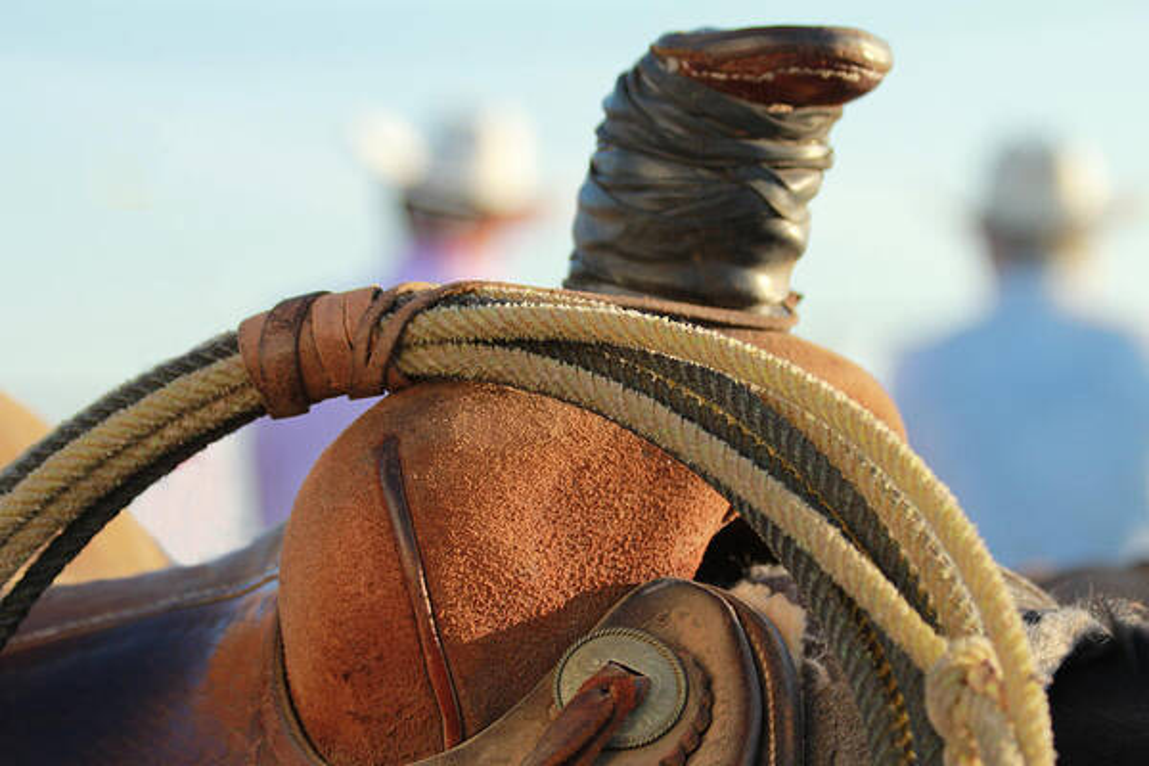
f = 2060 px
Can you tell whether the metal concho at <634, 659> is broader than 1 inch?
Yes
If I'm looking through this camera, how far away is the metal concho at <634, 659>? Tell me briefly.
About 24.6 inches.
